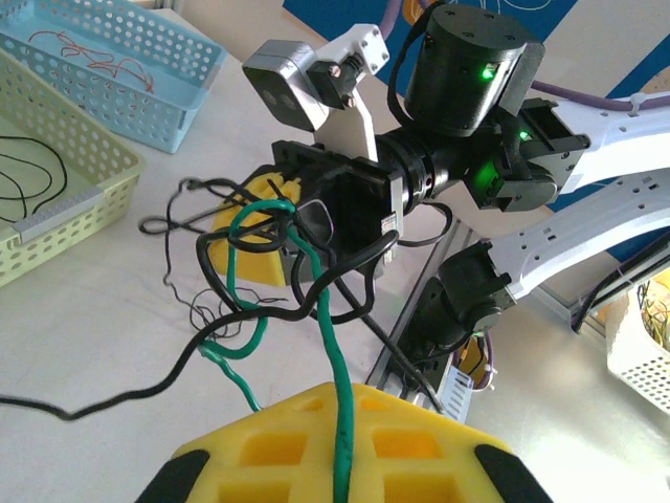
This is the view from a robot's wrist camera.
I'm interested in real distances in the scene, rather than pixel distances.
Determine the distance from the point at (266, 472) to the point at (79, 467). 0.338 m
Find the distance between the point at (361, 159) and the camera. 0.236 m
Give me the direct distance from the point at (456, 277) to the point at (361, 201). 0.280 m
